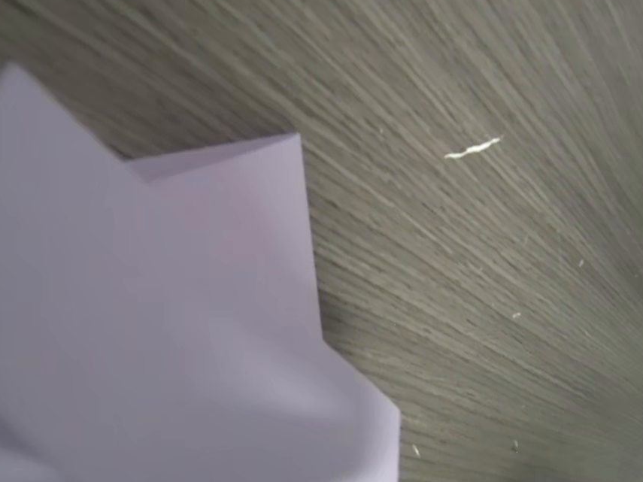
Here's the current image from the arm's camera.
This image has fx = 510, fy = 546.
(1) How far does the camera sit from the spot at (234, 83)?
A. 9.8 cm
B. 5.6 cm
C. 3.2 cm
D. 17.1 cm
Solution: A
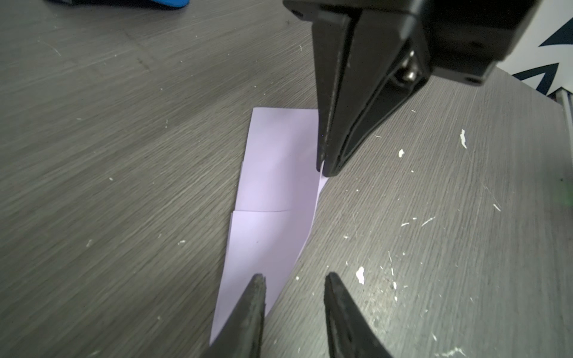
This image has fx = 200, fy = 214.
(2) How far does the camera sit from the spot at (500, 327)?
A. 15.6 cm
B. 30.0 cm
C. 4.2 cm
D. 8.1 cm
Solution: A
